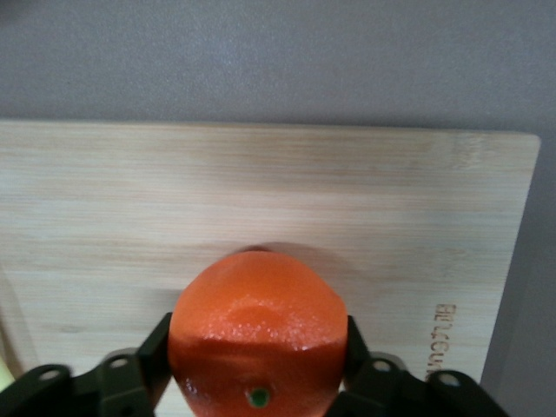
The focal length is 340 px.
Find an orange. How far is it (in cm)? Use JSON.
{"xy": [257, 339], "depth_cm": 11.5}
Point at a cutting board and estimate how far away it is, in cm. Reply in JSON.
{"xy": [118, 210], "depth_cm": 15.9}
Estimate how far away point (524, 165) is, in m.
0.149
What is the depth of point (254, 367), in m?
0.115
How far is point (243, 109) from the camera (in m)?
0.156
